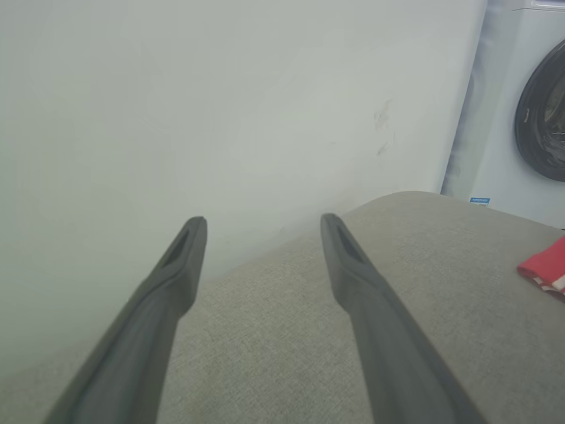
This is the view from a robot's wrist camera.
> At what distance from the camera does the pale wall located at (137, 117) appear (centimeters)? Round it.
Looks like 35 centimeters.
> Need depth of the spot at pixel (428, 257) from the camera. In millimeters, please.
Its depth is about 346 millimeters.
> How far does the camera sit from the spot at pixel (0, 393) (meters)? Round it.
Depth: 0.21 meters.
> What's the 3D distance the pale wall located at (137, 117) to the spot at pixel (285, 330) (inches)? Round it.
The distance is about 12 inches.
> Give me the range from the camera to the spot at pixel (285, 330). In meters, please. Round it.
Maybe 0.25 meters.
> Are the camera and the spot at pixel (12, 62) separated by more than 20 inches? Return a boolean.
false
